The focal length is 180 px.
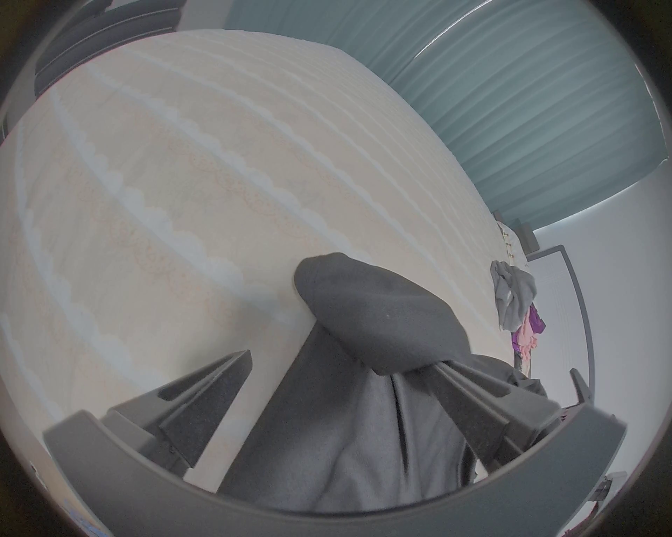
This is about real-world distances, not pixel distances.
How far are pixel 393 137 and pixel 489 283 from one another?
436mm

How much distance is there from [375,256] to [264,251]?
9.9cm

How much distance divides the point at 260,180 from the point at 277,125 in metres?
0.084

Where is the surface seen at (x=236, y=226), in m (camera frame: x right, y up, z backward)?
(-0.065, 0.028, -0.109)

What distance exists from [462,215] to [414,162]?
213 millimetres

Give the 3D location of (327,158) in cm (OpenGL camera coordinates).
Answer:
(-0.9, 11.9, -17.6)

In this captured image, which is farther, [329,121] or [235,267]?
[329,121]

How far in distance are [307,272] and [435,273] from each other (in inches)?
7.27

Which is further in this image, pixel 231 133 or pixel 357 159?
pixel 357 159

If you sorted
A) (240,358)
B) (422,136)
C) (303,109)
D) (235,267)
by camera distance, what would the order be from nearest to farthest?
(240,358) < (235,267) < (303,109) < (422,136)

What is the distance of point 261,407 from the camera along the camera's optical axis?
8.4 cm

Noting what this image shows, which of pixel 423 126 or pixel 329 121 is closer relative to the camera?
pixel 329 121

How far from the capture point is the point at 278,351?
101mm

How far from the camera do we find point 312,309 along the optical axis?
120mm

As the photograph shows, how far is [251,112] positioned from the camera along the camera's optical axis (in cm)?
14.0

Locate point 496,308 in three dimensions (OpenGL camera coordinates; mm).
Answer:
(448, -111, -393)

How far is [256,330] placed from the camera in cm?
9.8

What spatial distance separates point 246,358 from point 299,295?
5.2cm

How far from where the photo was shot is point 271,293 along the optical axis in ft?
0.359

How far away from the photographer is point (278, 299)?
4.37 inches

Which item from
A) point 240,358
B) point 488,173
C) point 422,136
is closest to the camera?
point 240,358

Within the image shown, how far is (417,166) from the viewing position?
1.067 feet

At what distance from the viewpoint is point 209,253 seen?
0.312ft
